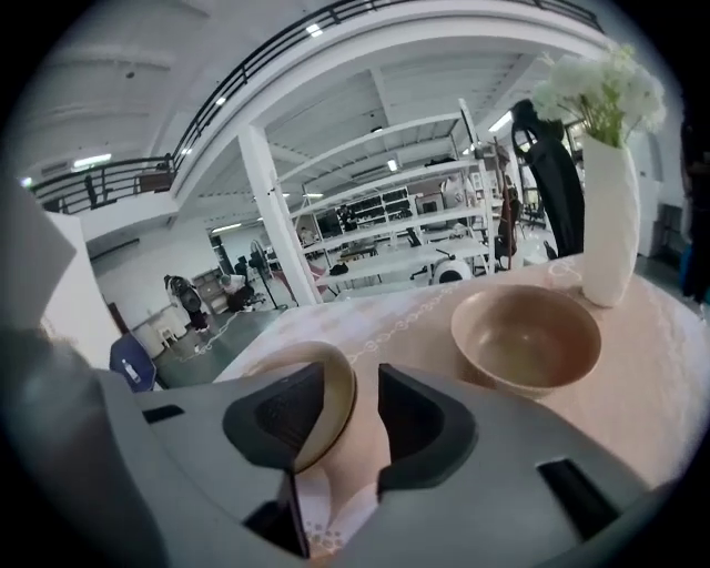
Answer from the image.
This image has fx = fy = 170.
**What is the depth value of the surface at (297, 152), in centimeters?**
The surface at (297, 152) appears at a camera distance of 280.4cm.

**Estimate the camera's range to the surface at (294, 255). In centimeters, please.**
The distance between the lens and the surface at (294, 255) is 185.5cm.

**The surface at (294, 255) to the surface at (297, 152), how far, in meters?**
Going straight from the surface at (294, 255) to the surface at (297, 152) covers 2.540m.

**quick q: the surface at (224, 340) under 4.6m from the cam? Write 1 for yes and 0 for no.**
1

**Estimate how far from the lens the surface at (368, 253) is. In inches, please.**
In this image, the depth of the surface at (368, 253) is roughly 112.4in.

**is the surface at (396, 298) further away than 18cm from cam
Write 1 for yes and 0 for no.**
1

